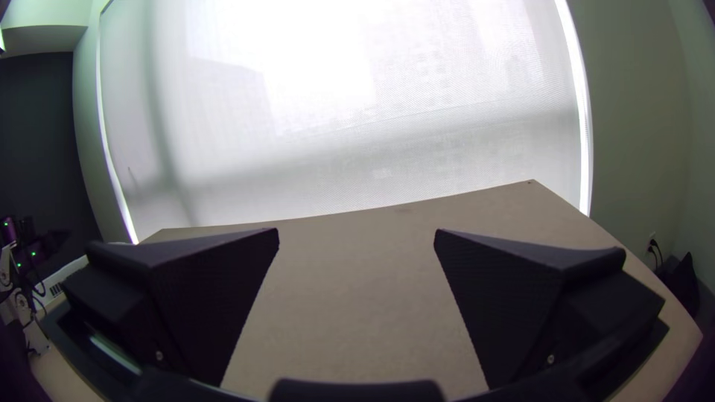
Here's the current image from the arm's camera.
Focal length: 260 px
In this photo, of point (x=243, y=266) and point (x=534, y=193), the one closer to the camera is point (x=243, y=266).
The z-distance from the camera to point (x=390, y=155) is 63.2 cm.
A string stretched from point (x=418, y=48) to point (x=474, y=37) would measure 14.9 cm.
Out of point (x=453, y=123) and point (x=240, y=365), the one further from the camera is point (x=453, y=123).
